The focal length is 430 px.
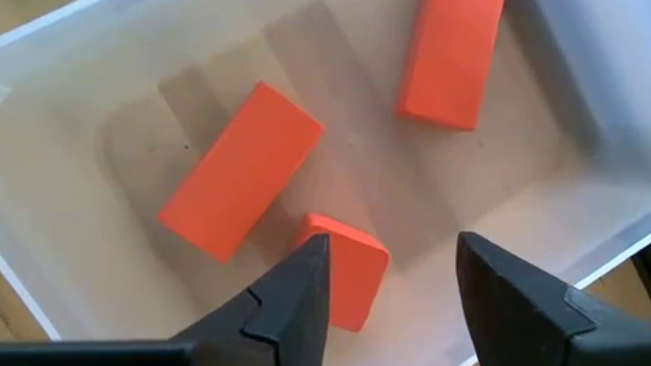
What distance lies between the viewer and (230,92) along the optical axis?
17.0 centimetres

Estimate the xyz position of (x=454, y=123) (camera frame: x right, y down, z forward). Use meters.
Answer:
(0.050, -0.023, 0.163)

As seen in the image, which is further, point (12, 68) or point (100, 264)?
point (100, 264)

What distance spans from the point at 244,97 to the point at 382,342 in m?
0.116

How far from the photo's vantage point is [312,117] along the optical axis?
6.18 inches

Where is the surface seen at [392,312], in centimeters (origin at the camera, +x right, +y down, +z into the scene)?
(2.8, 5.5, 18.2)

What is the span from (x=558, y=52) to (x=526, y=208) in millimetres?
68

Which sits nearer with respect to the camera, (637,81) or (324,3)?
(637,81)

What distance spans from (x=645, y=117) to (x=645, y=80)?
0.015 metres

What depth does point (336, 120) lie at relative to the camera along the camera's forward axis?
174 millimetres

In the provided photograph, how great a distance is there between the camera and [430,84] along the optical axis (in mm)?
161

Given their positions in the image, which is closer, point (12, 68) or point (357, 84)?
point (12, 68)

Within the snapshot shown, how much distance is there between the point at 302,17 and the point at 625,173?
140 mm

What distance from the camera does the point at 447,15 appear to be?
160mm

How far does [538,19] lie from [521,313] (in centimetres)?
15.0

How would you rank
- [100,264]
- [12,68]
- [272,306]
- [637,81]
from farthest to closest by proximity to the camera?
1. [100,264]
2. [637,81]
3. [12,68]
4. [272,306]

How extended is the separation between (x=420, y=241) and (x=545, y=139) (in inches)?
2.85

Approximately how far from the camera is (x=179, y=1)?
0.166 m

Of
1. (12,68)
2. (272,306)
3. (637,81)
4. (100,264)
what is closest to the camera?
(272,306)

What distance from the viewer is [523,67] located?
0.595 ft

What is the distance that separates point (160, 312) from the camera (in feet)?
0.565

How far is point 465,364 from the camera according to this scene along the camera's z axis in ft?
0.374

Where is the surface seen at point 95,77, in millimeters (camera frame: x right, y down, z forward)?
(-85, -39, 164)
